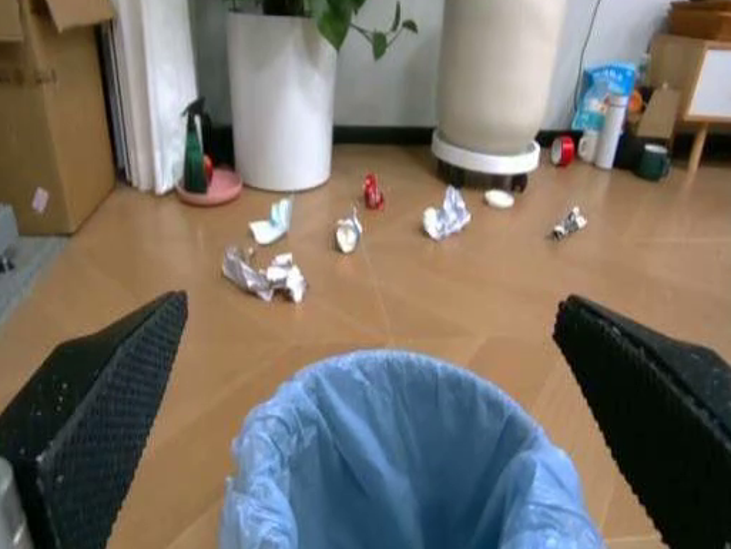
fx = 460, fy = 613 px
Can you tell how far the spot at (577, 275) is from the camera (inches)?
48.0 in or so.
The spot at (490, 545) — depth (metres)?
Around 0.402 m.
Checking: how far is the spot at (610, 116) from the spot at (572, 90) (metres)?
approx 0.252 m
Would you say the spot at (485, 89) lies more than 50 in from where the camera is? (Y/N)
Y
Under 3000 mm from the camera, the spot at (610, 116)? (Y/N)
Y
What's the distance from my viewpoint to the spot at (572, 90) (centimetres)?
Estimated at 213.1 cm.
